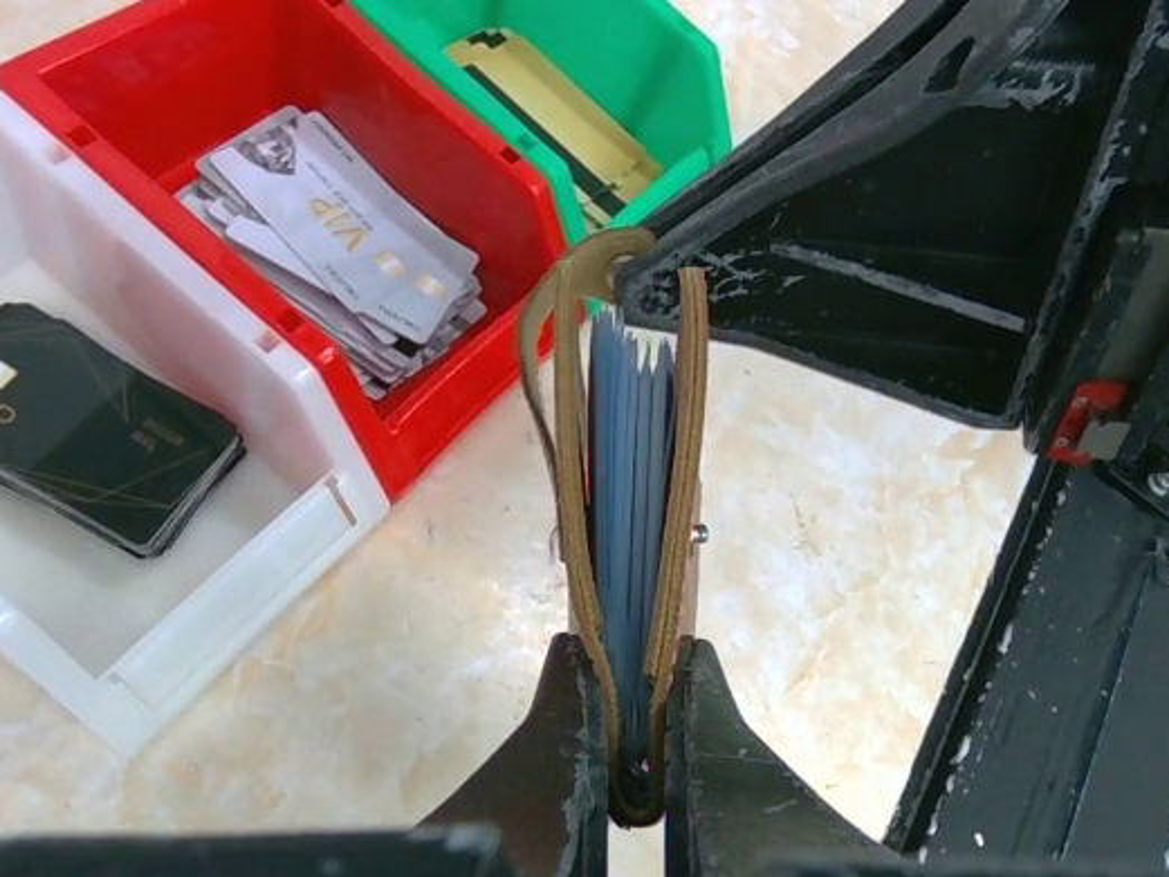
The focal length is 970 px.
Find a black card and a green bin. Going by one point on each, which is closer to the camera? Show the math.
Black card: at (37, 404), depth ≈ 32.3 cm
Green bin: at (624, 45), depth ≈ 44.2 cm
Depths: 32.3 < 44.2
Answer: black card
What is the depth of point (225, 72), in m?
0.37
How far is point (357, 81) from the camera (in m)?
0.38
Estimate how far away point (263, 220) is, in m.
0.37
